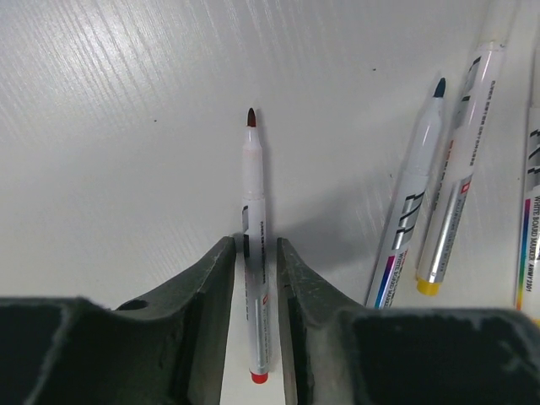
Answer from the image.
Input: how much to nudge the hand left or right for the red cap
Output: 0.6 cm to the left
